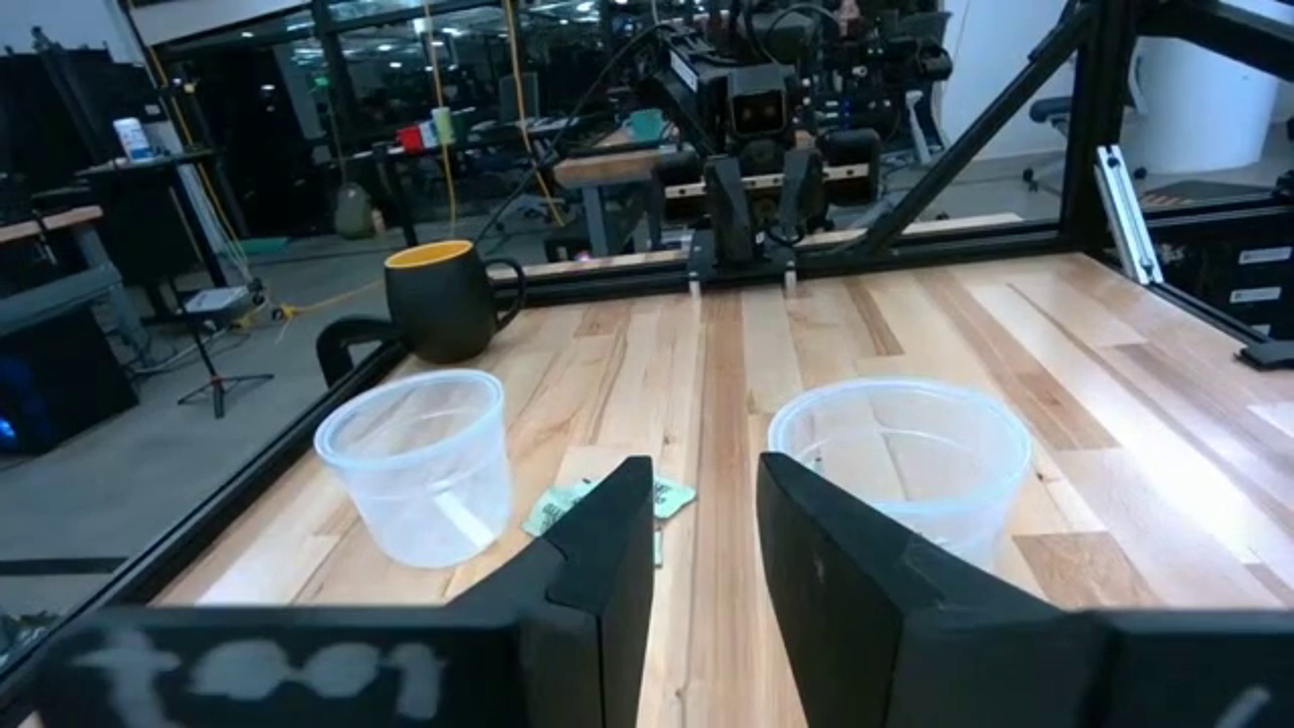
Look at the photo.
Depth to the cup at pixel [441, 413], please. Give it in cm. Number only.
41.4
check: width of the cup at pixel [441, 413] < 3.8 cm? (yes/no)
No
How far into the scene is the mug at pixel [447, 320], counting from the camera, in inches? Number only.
24.7
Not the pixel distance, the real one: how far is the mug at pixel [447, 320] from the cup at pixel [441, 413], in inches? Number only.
9.2
